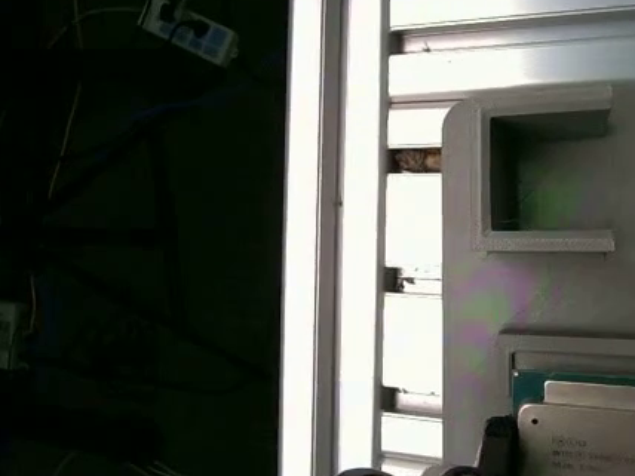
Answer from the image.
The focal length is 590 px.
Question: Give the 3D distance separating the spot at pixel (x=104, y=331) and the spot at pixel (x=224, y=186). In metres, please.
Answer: 0.416 metres

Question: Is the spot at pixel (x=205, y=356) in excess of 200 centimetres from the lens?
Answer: no

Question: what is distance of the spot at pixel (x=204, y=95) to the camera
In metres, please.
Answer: 1.128 metres

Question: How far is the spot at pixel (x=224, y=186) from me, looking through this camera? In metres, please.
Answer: 1.118 metres

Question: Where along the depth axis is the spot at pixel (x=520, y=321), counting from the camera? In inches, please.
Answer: 6.5 inches

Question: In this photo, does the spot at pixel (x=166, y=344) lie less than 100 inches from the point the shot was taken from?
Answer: yes

